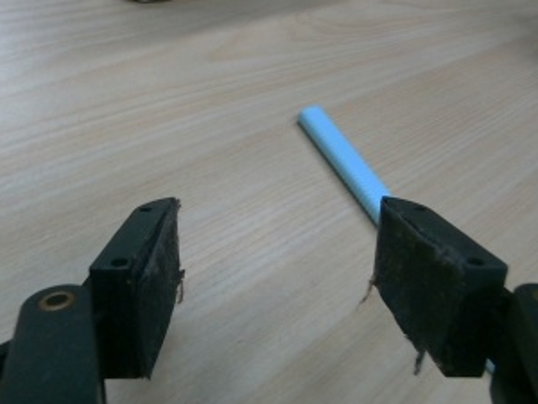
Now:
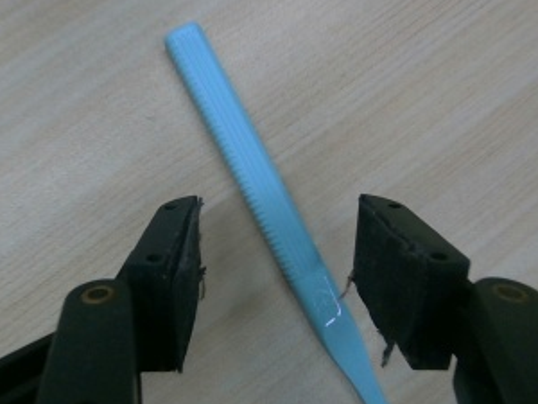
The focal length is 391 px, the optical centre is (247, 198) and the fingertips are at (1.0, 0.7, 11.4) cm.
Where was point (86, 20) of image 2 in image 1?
[244, 101]
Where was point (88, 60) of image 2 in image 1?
[245, 120]
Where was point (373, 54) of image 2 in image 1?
[431, 142]
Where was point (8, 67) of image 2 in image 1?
[187, 117]
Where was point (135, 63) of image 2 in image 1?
[276, 127]
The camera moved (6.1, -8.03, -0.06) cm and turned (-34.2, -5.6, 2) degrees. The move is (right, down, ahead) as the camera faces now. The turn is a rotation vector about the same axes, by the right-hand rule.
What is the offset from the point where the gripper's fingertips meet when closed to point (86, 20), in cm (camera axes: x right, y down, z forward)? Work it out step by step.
Match in image 1: (244, 101)
Lens distortion: small
With the camera's turn undone = (244, 101) rotated by (34.2, 5.6, -2) degrees = (281, -240)
Parallax in y = -240 - 20 = -260 px
Pixels from centre = -240 - 198 = -438 px
Depth = (focal length * move down - pixels from centre * move ahead) / parallax = (391 * (-8.03) - (-438) * (-0.06)) / (-260) = (-3139.73 - 26.28) / (-260) = -3166.01 / (-260) = 12.2 cm
Right of the camera = (x - centre x) * depth / focal length = (86 - 247) * 12.2 / 391 = -5.0 cm
Down from the camera = (y - centre y) * depth / focal length = (20 - 198) * 12.2 / 391 = -5.6 cm
Offset = (right, down, depth) - fingertips = (-5.0, -5.6, 12.2) - (1.0, 0.7, 11.4) = (-6.0, -6.3, 0.8) cm
Between the fingers? no
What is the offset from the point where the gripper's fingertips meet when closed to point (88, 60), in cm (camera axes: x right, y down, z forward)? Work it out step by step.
Match in image 1: (245, 120)
Lens distortion: small
With the camera's turn undone = (245, 120) rotated by (34.2, 5.6, -2) degrees = (282, -202)
Parallax in y = -202 - 60 = -262 px
Pixels from centre = -202 - 198 = -400 px
Depth = (focal length * move down - pixels from centre * move ahead) / parallax = (391 * (-8.03) - (-400) * (-0.06)) / (-262) = (-3139.73 - 24) / (-262) = -3163.73 / (-262) = 12.1 cm
Right of the camera = (x - centre x) * depth / focal length = (88 - 247) * 12.1 / 391 = -4.9 cm
Down from the camera = (y - centre y) * depth / focal length = (60 - 198) * 12.1 / 391 = -4.3 cm
Offset = (right, down, depth) - fingertips = (-4.9, -4.3, 12.1) - (1.0, 0.7, 11.4) = (-5.9, -5.0, 0.7) cm
Between the fingers? no
